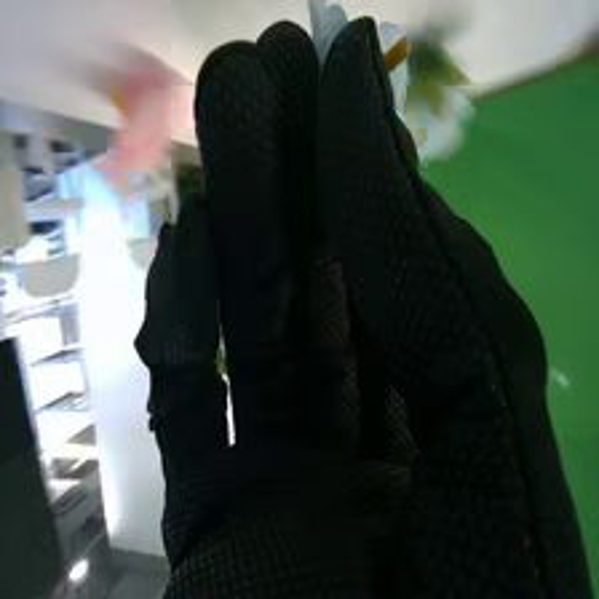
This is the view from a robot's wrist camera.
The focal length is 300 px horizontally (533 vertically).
depth of point (127, 70) (cm): 12.3
point (159, 565) or point (92, 78) in front: point (92, 78)
the blurred pink flower seen at (137, 113) depth estimate (cm): 12.8
